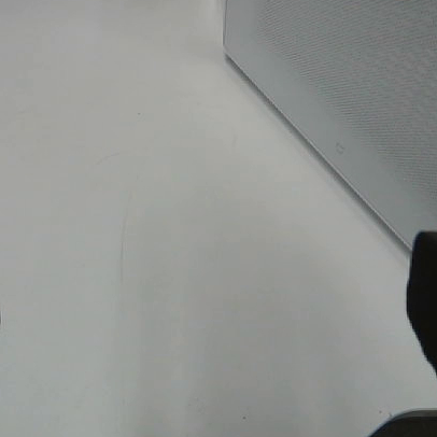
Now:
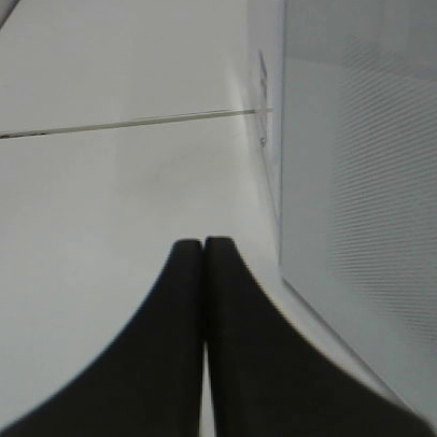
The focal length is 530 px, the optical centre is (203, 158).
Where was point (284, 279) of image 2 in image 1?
[227, 55]
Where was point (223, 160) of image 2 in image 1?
out of view
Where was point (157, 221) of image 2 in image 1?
[137, 15]
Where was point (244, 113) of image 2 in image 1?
out of view
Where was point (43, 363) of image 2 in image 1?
[56, 92]
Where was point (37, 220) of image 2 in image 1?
[43, 6]
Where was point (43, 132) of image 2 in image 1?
out of view
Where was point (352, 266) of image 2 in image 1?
[265, 35]
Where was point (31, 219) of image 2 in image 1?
[39, 5]
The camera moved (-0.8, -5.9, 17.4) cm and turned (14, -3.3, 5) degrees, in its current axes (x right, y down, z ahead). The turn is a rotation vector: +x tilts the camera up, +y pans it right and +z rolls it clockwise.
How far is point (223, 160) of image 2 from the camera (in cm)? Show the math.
Match in image 1: out of view, so can't triangulate
Depth ~ 51.5 cm
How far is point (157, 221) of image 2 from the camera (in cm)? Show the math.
Match in image 1: (137, 15)
Lens distortion: small
Corrected for the turn = (137, 15) rotated by (-14, 3.3, -5) degrees = (163, 153)
Parallax in y = 153 - 221 = -68 px
Pixels from centre = 153 - 158 = -5 px
Depth = (focal length * move down - pixels from centre * move ahead) / parallax = (530 * (-5.9) - (-5) * 17.4) / (-68) = (-3127 - (-87)) / (-68) = -3040 / (-68) = 44.7 cm
